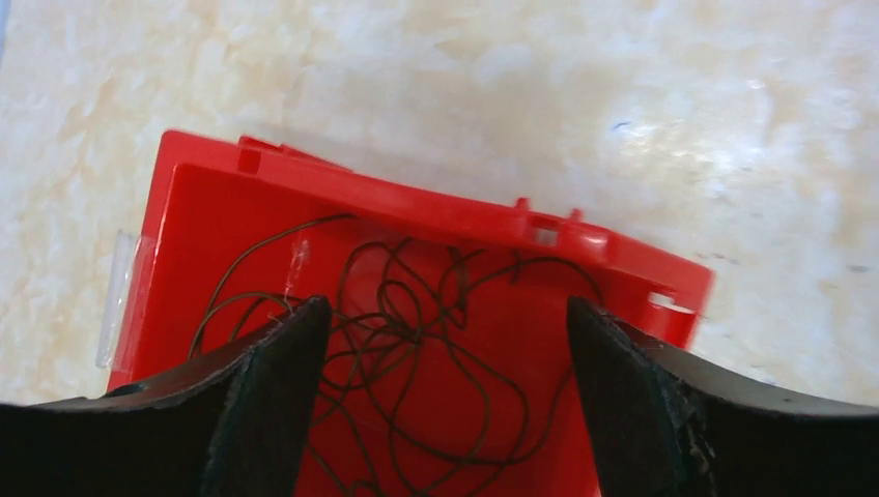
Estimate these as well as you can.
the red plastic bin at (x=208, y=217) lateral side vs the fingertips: left
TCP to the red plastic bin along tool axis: 2.6cm
